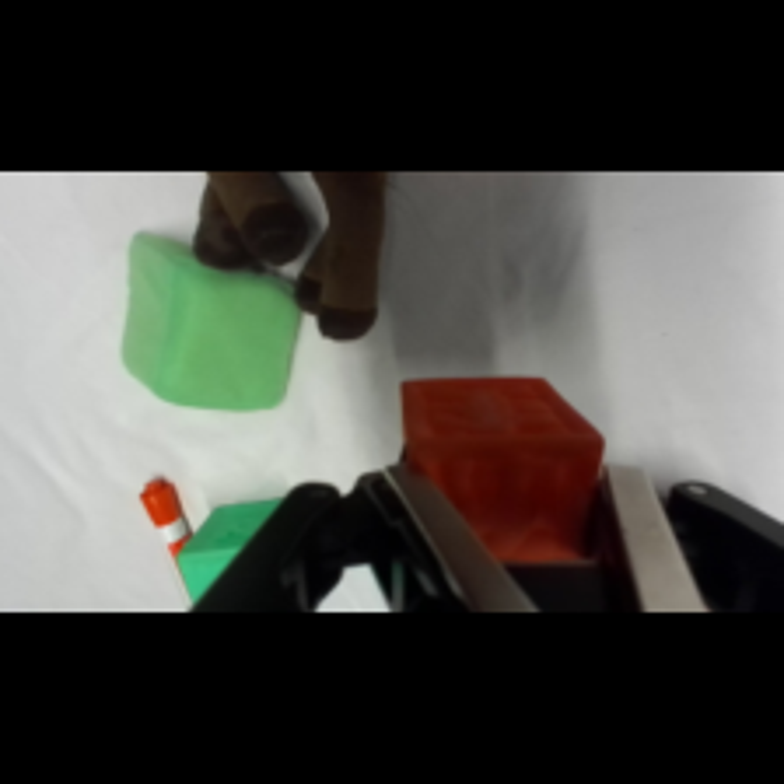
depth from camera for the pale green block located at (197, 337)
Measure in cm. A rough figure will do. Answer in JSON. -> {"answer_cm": 21}
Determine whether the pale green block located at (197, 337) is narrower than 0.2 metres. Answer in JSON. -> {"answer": true}
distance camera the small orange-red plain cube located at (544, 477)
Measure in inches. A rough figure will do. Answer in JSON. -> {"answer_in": 4}
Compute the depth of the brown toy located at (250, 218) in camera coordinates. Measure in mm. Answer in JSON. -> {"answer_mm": 177}
